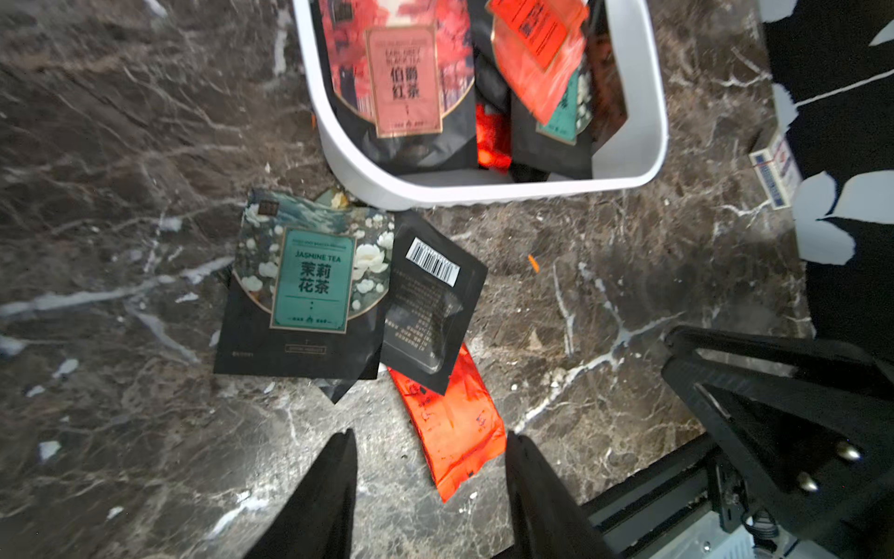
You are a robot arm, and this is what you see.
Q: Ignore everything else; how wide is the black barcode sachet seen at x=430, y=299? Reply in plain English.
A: It's about 5.6 cm across.
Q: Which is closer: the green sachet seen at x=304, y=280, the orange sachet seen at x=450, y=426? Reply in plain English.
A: That's the green sachet.
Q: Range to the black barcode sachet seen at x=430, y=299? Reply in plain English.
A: The camera is 19.6 cm from the black barcode sachet seen at x=430, y=299.
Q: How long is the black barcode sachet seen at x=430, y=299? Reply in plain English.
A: 8.8 cm end to end.
